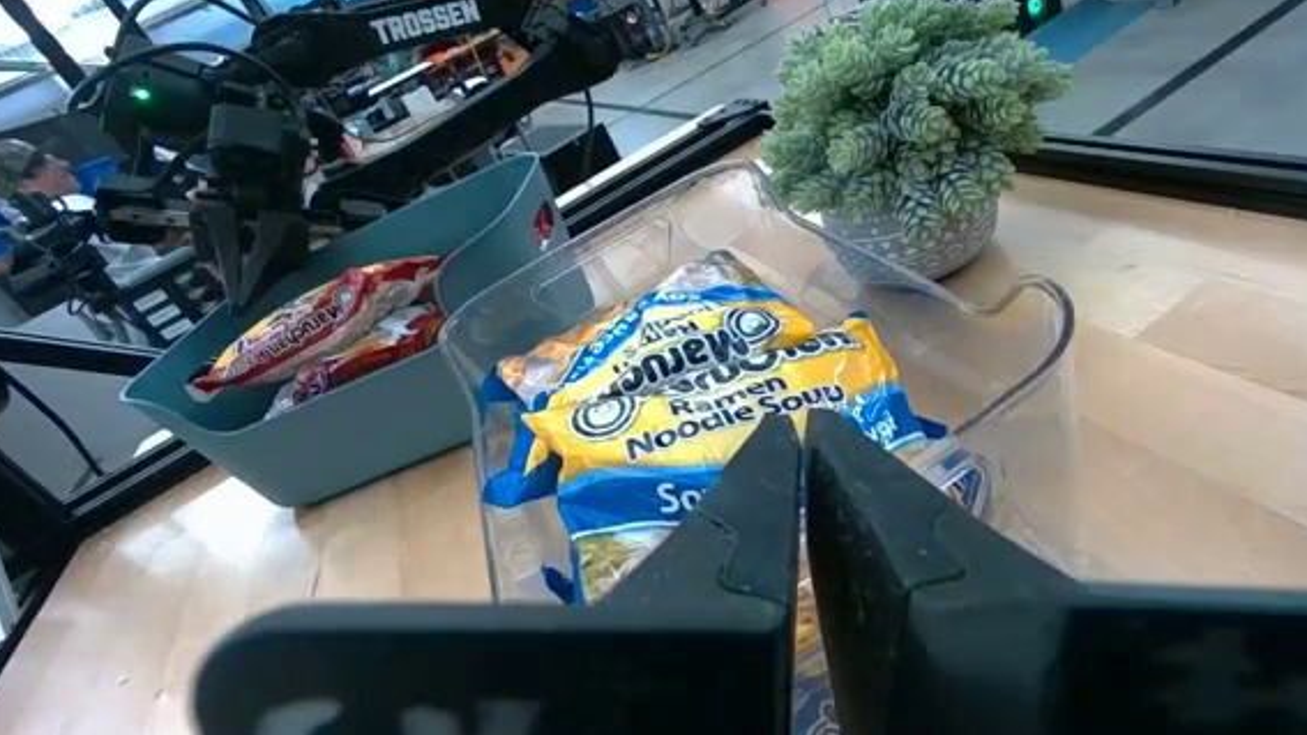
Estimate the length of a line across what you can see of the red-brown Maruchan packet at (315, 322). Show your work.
True size ≈ 4.3 cm
Edges: (301, 295), (331, 353)
Size in pixels = √((331 − 301)² + (353 − 295)²) = 65 px
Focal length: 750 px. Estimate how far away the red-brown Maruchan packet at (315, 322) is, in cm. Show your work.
Distance = focal length × true size / size in pixels = 750 × 4.3 / 65 = 49.6 cm
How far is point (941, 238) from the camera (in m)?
0.380
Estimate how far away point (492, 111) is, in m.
0.661
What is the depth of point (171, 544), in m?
0.555
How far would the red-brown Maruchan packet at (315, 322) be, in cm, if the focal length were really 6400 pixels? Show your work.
Distance = focal length × true size / size in pixels = 6400 × 4.3 / 65 = 423.4 cm
